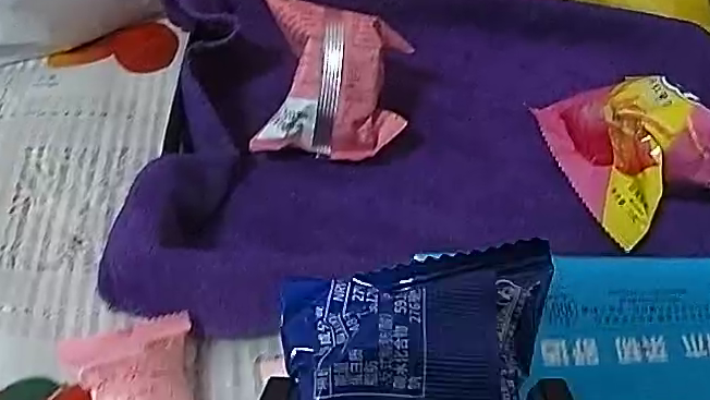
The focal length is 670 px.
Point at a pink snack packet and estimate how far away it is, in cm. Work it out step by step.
Position in the image: (332, 116)
Edge pixels: (325, 155), (340, 9)
Span in pixels = √((340 − 325)² + (155 − 9)²) = 147 px
True span ≈ 7.0 cm
Distance from the camera = focal length × true span ÷ span in pixels = 670 × 7.0 ÷ 147 = 31.9 cm
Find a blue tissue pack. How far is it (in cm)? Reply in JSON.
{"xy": [672, 352], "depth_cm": 22.8}
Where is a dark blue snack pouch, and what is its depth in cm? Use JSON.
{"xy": [405, 362], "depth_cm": 11.2}
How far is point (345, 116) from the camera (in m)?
0.305
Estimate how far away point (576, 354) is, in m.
0.221
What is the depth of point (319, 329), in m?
0.115
